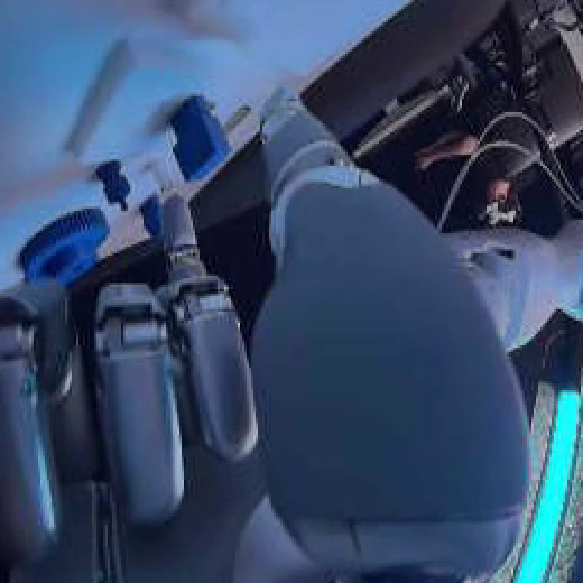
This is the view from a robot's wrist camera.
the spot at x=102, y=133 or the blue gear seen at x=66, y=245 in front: The spot at x=102, y=133
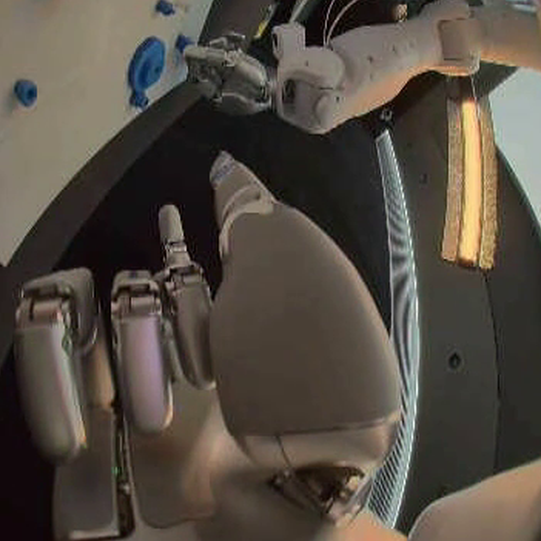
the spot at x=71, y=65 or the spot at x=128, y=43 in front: The spot at x=71, y=65
